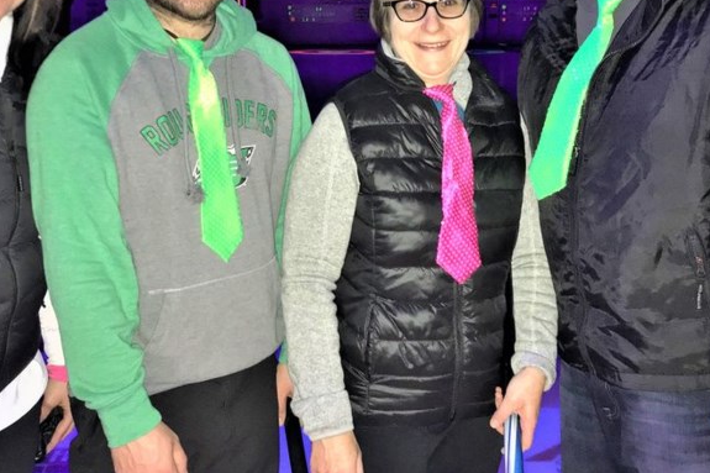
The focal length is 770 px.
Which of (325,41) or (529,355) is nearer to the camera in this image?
(529,355)

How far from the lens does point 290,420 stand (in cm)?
213

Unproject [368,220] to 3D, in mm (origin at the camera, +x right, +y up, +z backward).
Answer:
(29, 37, -1721)

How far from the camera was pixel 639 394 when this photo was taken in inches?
70.5

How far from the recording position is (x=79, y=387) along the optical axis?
160cm

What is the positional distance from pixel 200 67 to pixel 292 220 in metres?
0.40

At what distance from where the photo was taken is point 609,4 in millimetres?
1846

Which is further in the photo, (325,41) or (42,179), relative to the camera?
(325,41)

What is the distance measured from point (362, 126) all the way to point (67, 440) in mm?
2331

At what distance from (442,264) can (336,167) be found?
32 cm

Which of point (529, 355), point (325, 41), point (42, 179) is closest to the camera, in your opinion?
point (42, 179)

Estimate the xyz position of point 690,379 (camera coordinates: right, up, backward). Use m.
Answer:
(0.73, -0.31, -1.75)

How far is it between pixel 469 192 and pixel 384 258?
24 centimetres

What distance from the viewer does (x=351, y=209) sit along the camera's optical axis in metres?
1.71

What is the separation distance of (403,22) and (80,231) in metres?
0.85

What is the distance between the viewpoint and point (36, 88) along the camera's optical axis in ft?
5.07

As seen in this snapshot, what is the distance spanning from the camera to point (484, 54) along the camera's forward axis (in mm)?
14380

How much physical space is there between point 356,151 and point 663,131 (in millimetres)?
655

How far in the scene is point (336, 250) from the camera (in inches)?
67.9

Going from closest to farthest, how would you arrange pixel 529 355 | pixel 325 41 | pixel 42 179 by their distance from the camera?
pixel 42 179
pixel 529 355
pixel 325 41

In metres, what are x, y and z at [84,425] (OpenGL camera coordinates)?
(-0.60, -0.42, -1.70)

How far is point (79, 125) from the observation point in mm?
1520
